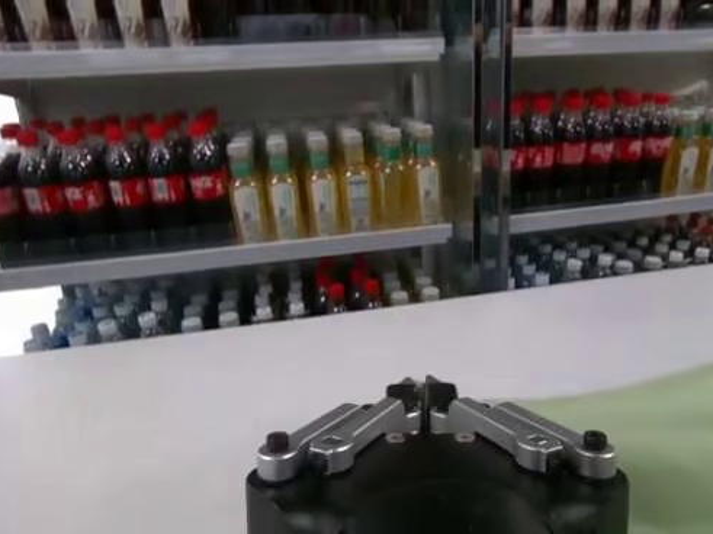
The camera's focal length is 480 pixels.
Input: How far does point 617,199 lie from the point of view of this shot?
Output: 1051 millimetres.
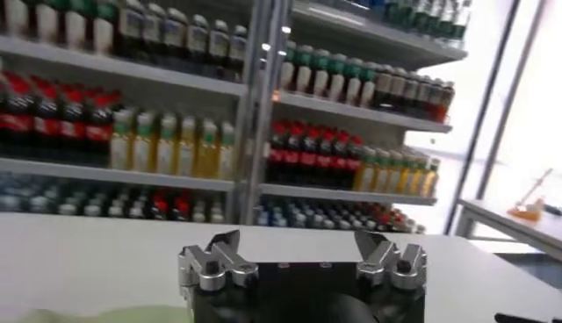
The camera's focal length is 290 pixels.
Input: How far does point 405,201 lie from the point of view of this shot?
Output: 1337 millimetres.
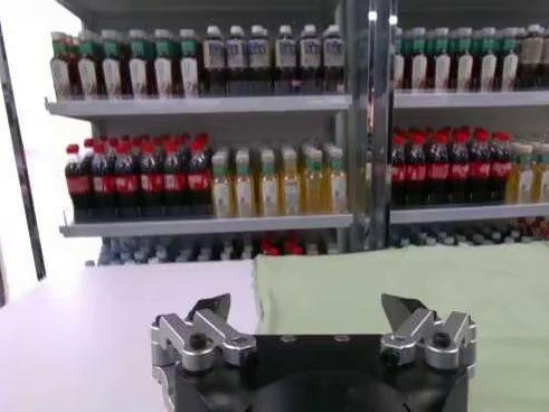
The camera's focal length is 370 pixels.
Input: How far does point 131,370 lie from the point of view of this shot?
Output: 360 millimetres.
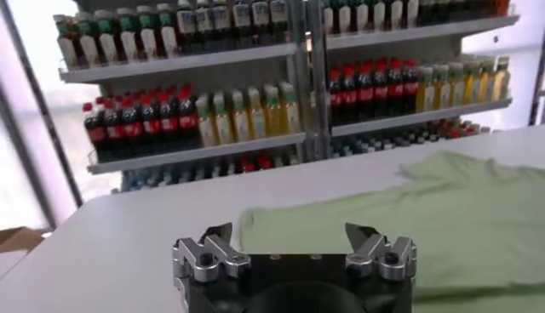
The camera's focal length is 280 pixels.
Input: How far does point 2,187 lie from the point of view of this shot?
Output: 1767 millimetres.
